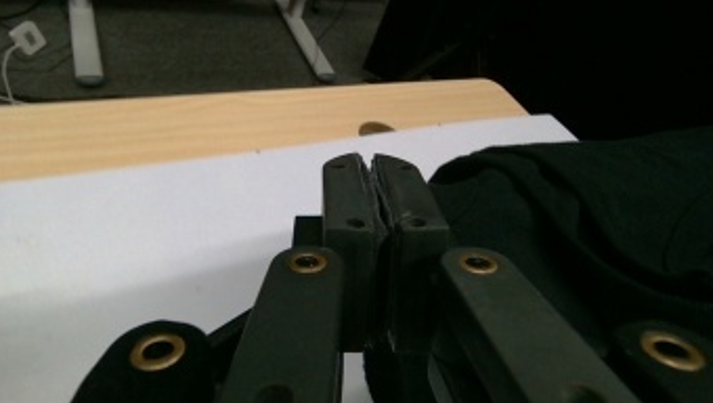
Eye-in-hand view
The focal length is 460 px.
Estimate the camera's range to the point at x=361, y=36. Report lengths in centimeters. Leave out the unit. 188.5
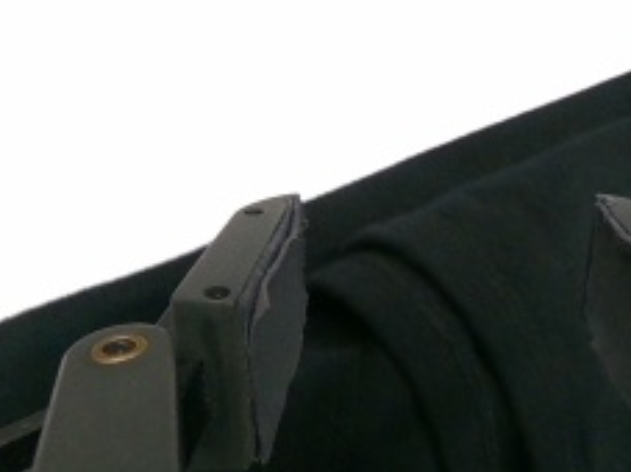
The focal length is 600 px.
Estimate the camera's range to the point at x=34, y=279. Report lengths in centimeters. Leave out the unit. 16.5
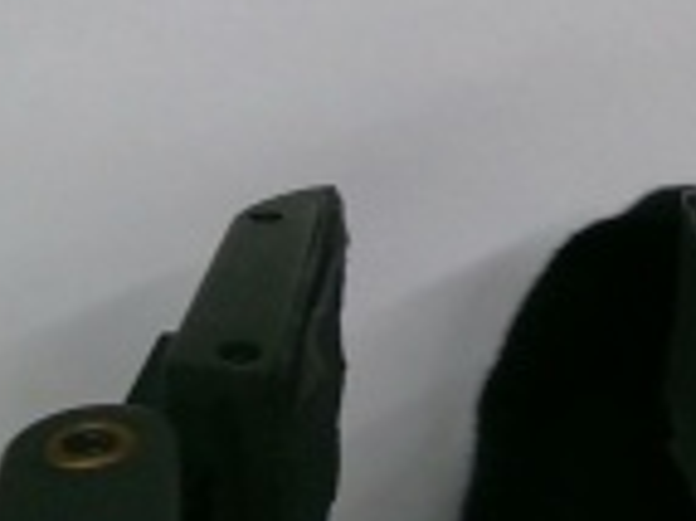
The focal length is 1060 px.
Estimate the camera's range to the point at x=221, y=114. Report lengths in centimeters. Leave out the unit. 14.9
